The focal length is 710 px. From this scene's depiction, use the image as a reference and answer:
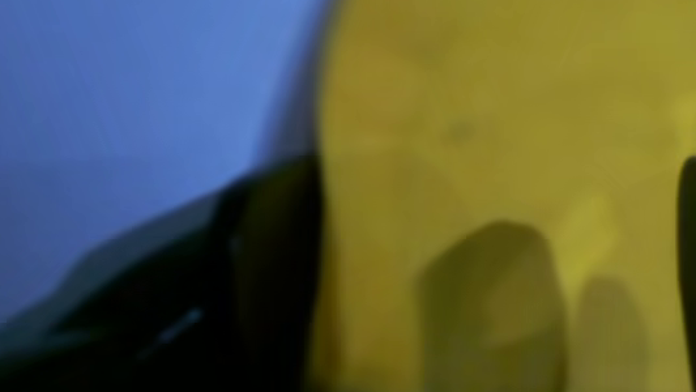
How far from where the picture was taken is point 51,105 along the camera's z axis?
0.317 feet

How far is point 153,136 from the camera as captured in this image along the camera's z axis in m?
0.099

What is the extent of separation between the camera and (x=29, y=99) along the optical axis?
9.6cm

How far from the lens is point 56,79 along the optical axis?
9.7cm

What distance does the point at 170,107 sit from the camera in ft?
0.328
